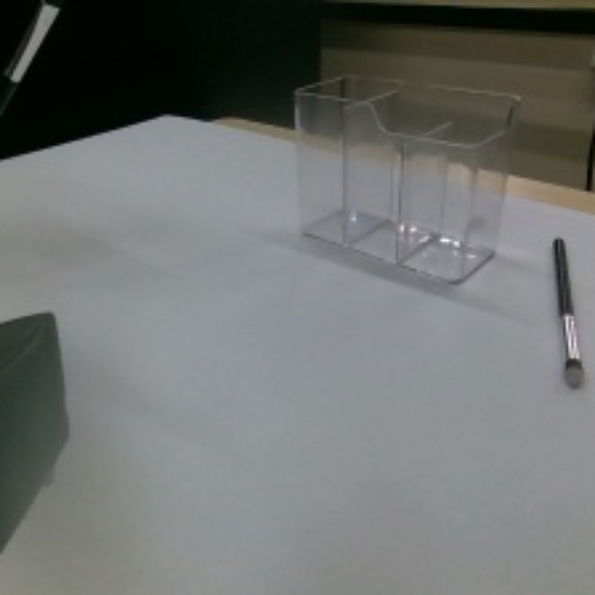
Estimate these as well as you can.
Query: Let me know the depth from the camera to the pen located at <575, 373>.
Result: 26.7 cm
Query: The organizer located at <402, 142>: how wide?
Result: 13.0 cm
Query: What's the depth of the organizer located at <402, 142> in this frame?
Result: 32.8 cm
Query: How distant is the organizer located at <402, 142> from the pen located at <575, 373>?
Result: 15.3 cm
